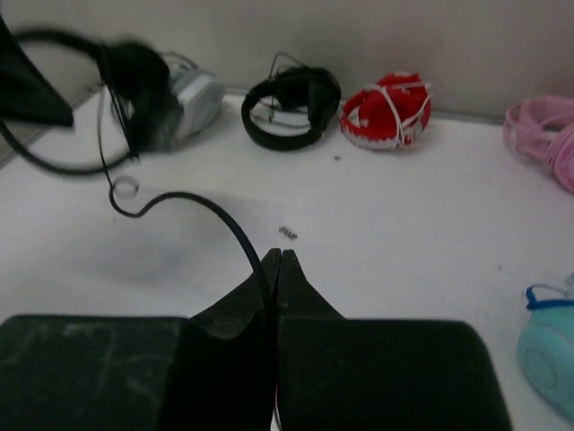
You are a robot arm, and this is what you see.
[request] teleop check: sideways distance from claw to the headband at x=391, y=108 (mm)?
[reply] Right 149mm
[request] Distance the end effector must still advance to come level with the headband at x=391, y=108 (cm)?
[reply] Approximately 38.3cm
